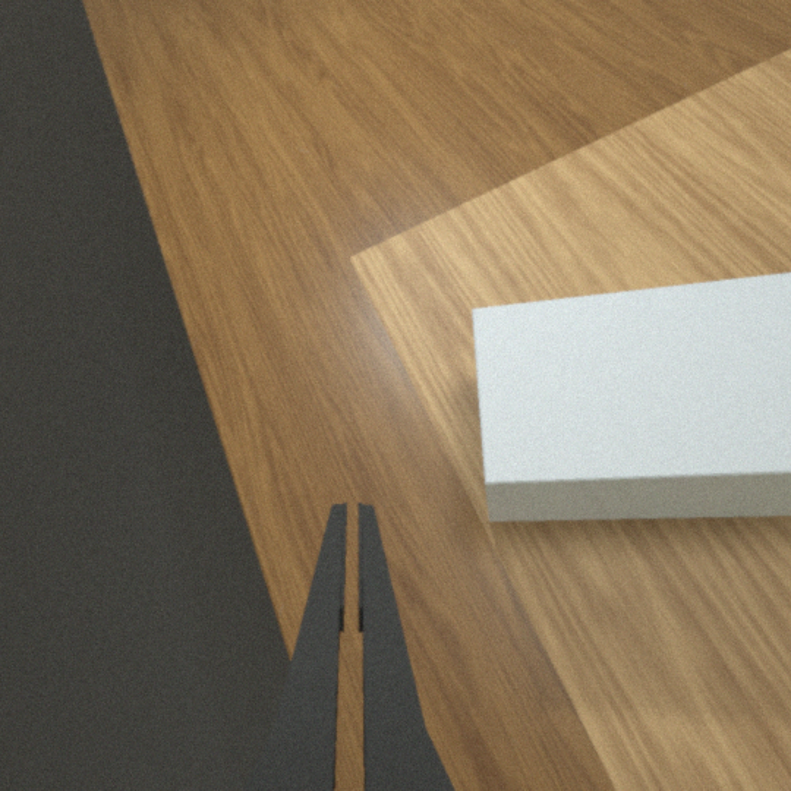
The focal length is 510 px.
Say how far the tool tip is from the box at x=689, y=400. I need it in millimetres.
169 millimetres
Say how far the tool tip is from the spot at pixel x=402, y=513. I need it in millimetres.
173 millimetres
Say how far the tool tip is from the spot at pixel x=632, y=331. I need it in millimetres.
177 millimetres
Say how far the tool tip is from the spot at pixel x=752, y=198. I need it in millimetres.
371 millimetres
